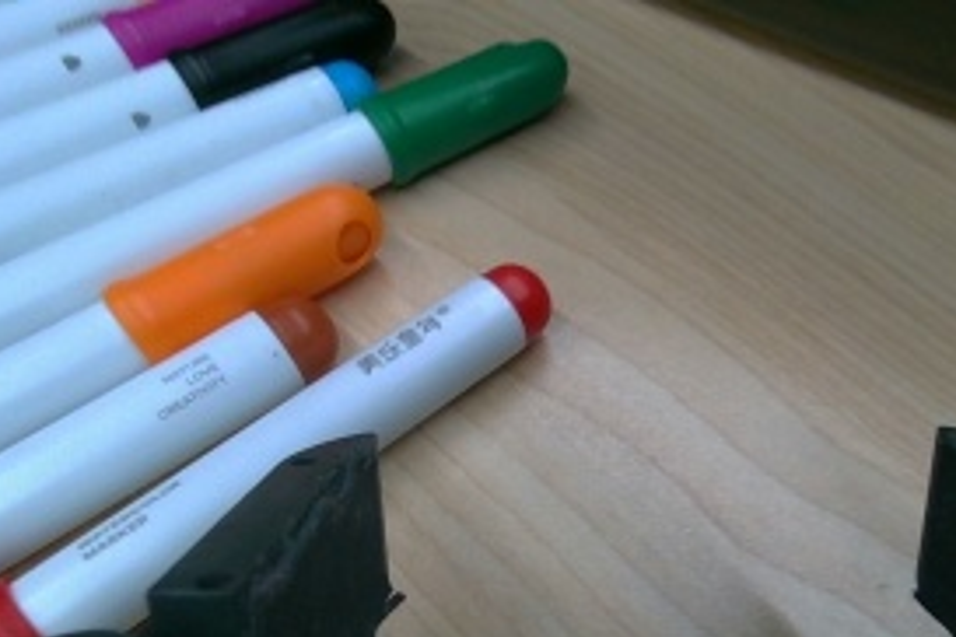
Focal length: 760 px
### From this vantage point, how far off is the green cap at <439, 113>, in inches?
6.0 inches

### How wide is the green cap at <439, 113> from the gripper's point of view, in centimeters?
1.6 centimeters

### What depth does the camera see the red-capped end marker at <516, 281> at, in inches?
5.3 inches

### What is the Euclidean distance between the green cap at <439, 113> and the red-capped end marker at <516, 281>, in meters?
0.046 meters

